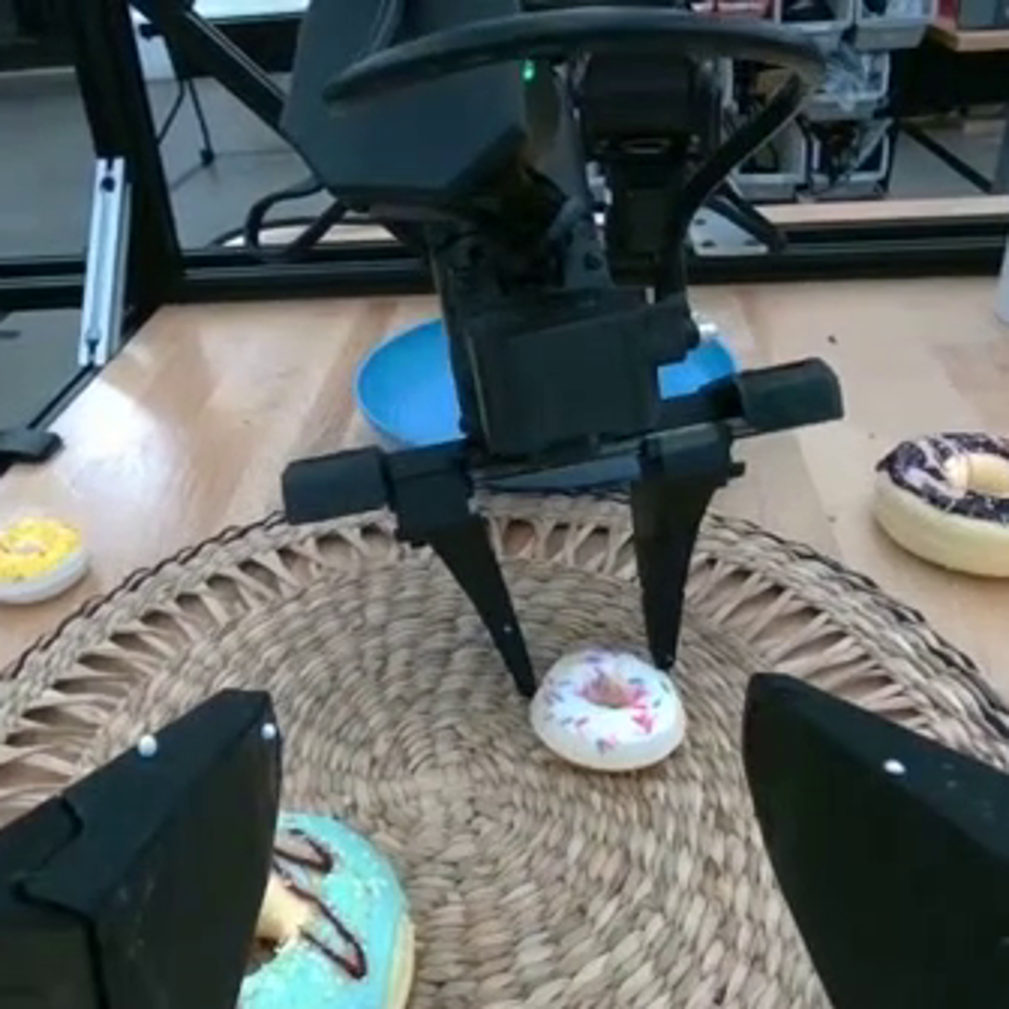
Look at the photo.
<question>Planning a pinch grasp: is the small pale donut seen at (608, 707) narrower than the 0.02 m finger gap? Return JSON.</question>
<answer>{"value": false}</answer>
